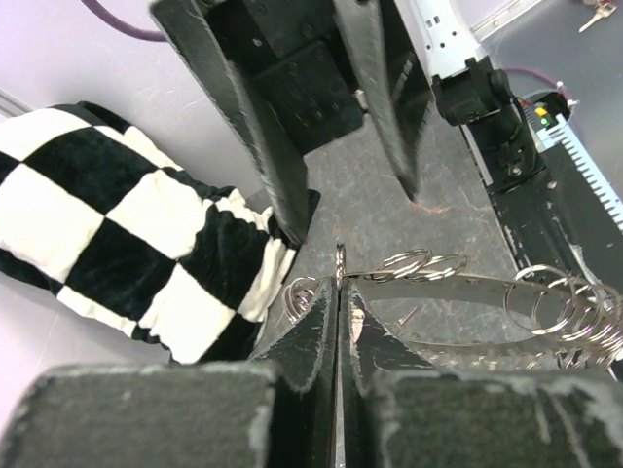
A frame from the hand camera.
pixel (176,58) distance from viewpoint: 84 centimetres.
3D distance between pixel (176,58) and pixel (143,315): 49 centimetres.
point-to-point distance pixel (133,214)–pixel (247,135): 62 centimetres.
